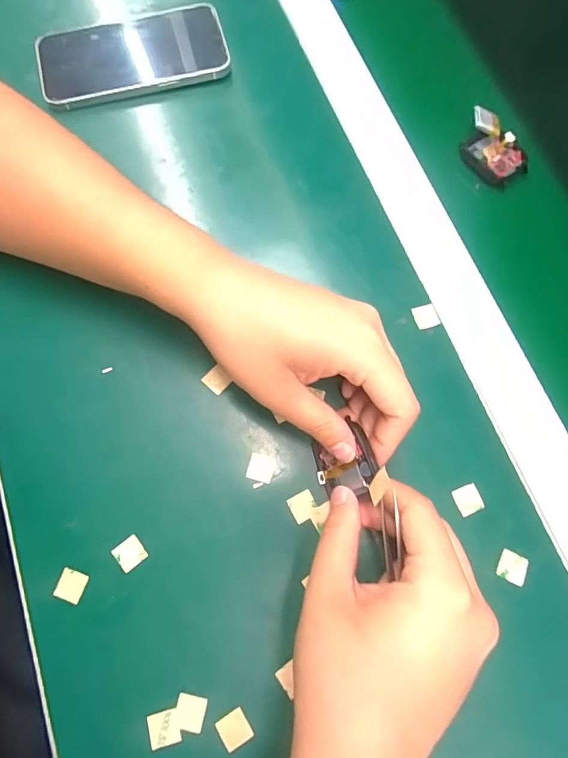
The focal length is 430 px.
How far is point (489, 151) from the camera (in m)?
0.309
